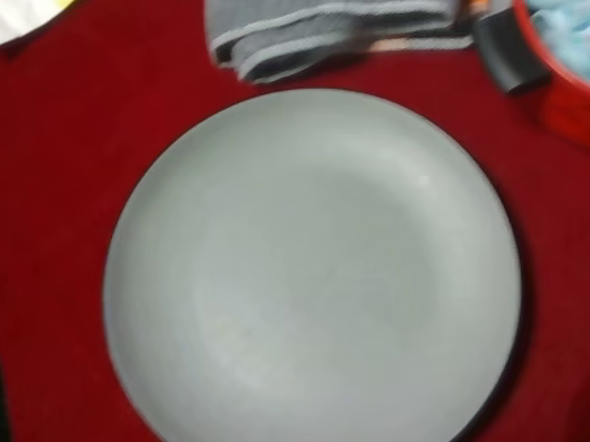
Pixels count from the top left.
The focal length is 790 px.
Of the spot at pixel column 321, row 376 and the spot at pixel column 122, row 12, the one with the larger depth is the spot at pixel column 122, row 12.
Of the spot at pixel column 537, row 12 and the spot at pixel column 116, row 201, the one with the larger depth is the spot at pixel column 116, row 201.
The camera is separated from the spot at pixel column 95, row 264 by 45.7 centimetres.
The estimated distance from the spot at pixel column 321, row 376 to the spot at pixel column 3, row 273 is 19.4 centimetres.
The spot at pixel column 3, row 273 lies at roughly 46.2 centimetres from the camera.
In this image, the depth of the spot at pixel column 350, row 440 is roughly 40.4 centimetres.
